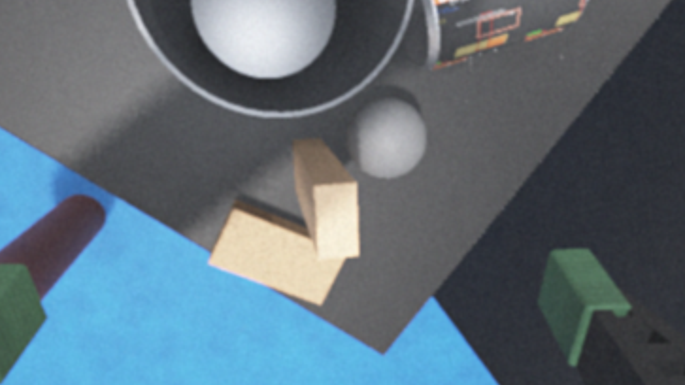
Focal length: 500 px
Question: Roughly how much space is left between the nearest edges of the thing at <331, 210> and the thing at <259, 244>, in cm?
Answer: 2.4

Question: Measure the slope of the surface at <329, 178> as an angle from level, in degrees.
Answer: 88

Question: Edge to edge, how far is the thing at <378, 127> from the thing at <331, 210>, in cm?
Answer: 1.6

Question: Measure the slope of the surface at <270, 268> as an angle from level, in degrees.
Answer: 0

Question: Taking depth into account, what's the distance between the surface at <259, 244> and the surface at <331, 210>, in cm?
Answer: 13.0

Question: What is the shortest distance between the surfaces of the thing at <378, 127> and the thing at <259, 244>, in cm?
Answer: 6.3

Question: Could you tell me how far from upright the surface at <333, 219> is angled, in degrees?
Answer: 90

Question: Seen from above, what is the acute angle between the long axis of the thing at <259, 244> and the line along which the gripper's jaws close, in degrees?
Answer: 28

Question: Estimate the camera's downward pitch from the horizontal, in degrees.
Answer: 71

